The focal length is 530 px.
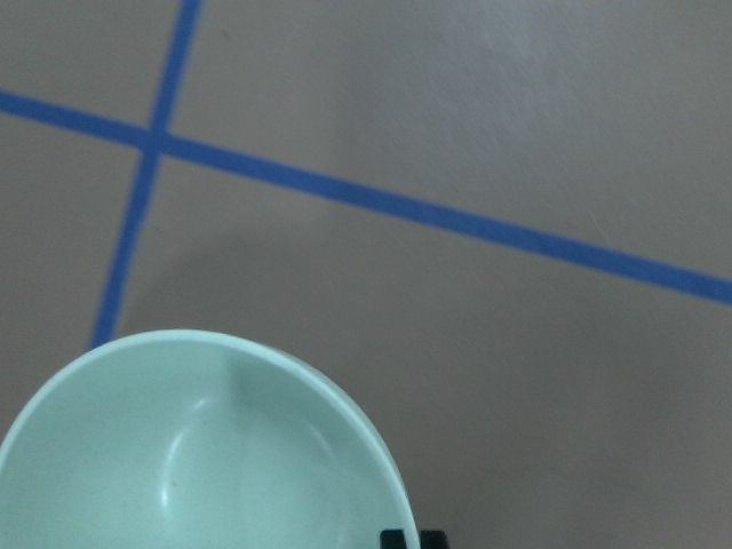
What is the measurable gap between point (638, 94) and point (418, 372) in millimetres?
167

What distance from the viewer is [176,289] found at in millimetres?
251

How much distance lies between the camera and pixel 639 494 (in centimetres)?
23.1

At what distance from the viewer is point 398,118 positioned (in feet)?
0.83

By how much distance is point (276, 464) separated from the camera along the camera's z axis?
0.20m

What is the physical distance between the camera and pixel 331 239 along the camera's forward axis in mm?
250

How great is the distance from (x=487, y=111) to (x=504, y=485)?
17.2cm

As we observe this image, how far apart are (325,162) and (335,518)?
15.5 cm

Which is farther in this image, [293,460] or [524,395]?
[524,395]

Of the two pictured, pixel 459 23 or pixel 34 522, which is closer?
pixel 34 522

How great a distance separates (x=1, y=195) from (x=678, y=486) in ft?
1.13

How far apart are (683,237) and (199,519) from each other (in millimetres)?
239

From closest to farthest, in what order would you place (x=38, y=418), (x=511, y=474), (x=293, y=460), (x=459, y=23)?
1. (x=38, y=418)
2. (x=293, y=460)
3. (x=511, y=474)
4. (x=459, y=23)

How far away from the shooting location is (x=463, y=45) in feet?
0.83

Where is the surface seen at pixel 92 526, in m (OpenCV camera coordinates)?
(-0.097, 0.090, 0.185)

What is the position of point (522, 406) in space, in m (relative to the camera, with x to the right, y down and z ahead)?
(0.070, 0.060, 0.238)

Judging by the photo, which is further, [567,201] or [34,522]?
[567,201]

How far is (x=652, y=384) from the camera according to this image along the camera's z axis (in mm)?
235

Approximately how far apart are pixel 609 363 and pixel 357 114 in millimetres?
164

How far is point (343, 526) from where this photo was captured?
0.19 meters

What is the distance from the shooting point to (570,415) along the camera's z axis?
236mm

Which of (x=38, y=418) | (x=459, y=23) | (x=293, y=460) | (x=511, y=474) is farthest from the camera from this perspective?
(x=459, y=23)

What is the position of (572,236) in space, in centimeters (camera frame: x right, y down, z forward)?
(9.5, -1.7, 24.4)
